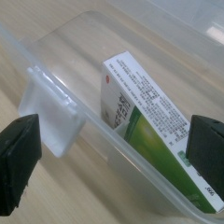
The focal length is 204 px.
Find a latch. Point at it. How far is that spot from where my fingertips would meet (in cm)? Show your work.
Where the fingertips would meet: pixel (110, 123), depth ~ 11.2 cm
Latch: pixel (53, 116), depth ~ 18.1 cm
Ahead = object depth - fingertip depth = 18.1 - 11.2 = 6.9 cm
Right of the fingertips ~ -4.6 cm
Down from the fingertips ~ -0.3 cm
Total distance = sqrt(ahead**2 + right**2 + down**2) = sqrt(6.9**2 + (-4.6)**2 + (-0.3)**2) = 8.3 cm
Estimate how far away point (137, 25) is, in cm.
34.0
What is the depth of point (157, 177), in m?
0.144
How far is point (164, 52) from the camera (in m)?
0.313
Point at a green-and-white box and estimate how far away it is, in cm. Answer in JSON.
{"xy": [149, 135], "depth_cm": 15.9}
